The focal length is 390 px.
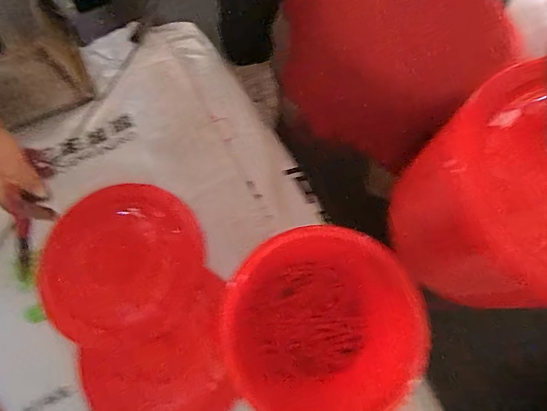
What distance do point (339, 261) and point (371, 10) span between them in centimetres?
45.3

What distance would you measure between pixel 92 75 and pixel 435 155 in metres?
0.574

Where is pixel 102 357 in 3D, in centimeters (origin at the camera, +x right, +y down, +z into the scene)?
(-24.8, 22.1, 57.1)

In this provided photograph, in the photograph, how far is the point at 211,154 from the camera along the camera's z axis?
2.154ft

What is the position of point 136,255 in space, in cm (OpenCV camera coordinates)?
(-21.9, 8.0, 62.9)

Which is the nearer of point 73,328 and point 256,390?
point 256,390

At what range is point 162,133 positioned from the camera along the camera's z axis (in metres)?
0.661

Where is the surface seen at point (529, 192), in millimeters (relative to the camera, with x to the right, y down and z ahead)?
(279, -14, 429)

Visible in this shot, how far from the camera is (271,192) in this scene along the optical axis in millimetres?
649

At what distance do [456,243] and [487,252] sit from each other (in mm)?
41

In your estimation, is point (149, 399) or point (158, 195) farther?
point (158, 195)

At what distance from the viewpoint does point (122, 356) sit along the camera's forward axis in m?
0.579

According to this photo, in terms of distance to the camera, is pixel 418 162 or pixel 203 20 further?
pixel 203 20

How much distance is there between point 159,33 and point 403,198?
19.62 inches

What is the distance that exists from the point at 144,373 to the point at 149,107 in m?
0.425

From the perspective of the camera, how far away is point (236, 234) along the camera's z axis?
620 mm

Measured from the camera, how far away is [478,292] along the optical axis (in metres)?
0.506

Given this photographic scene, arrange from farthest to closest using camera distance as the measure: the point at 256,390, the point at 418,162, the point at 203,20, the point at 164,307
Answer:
the point at 203,20
the point at 164,307
the point at 418,162
the point at 256,390

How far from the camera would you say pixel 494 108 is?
0.445m

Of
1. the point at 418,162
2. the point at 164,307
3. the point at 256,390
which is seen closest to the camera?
the point at 256,390

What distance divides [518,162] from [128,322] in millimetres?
564

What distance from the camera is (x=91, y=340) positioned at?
22.62 inches

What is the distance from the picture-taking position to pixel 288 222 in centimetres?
63.1
